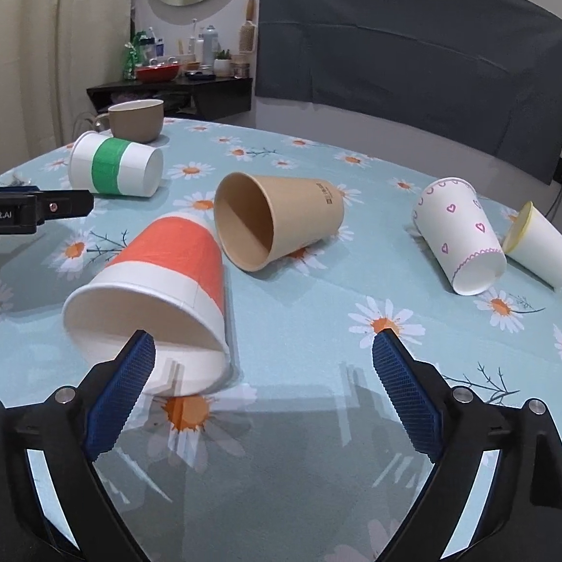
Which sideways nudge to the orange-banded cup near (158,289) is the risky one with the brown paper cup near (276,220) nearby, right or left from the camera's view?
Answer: Right.
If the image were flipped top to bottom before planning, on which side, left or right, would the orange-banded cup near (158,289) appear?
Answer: Left.
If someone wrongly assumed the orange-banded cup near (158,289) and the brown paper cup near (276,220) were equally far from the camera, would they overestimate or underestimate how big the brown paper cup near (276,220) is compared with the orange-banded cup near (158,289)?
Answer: Underestimate.
